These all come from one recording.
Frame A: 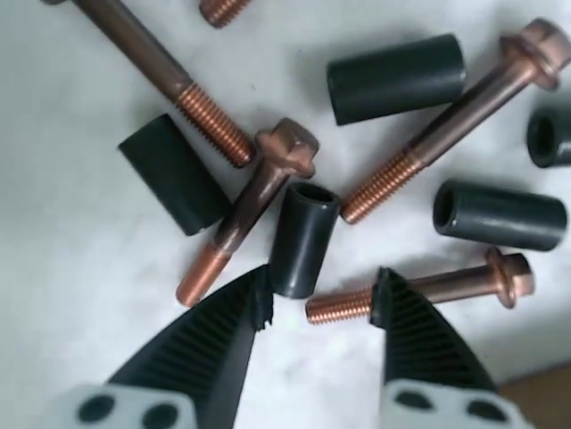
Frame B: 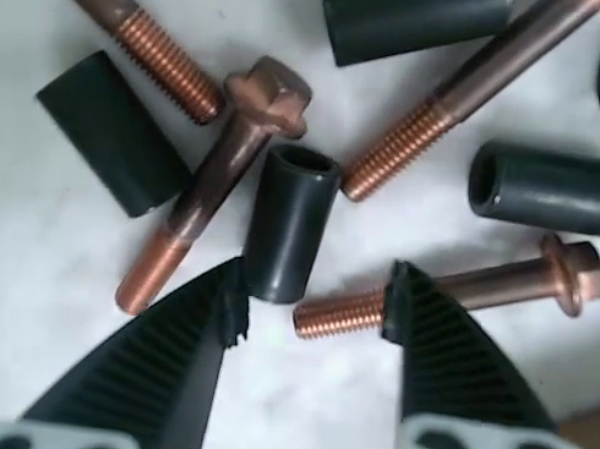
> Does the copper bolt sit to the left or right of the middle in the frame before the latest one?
right
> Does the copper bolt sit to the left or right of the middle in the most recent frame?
right
